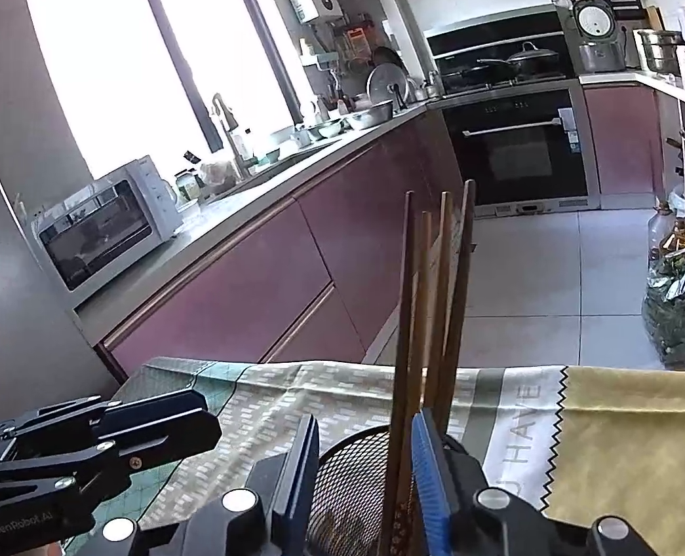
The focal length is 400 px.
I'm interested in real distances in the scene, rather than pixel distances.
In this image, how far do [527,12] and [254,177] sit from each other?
1947 millimetres

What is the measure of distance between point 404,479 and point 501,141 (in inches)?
89.62

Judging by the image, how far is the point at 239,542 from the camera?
0.06m

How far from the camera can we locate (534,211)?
7.226 ft

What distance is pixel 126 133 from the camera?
1.40m

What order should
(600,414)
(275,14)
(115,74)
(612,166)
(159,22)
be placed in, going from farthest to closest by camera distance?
(275,14)
(612,166)
(159,22)
(115,74)
(600,414)

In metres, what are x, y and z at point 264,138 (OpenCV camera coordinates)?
(-0.370, -0.667, 1.809)

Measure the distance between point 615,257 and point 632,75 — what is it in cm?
98.2

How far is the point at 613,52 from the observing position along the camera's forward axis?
160.4 centimetres

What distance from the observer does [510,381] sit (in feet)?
0.96

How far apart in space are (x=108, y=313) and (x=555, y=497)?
0.79 metres

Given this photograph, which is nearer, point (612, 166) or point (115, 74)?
point (115, 74)

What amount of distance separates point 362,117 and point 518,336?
1.16 metres

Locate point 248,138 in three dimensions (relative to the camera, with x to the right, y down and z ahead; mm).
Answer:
(-421, -634, 1707)

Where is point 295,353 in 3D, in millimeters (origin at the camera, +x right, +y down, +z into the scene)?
(-136, 219, 1151)

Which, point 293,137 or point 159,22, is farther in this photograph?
point 293,137

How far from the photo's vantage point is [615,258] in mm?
1559

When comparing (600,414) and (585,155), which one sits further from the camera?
(585,155)

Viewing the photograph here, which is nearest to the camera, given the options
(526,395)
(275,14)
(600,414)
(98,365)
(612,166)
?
(600,414)

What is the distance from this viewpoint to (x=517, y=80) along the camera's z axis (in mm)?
1930

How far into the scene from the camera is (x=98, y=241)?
0.87m

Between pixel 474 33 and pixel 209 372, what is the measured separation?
2.57 m

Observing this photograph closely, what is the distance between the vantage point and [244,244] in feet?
3.37
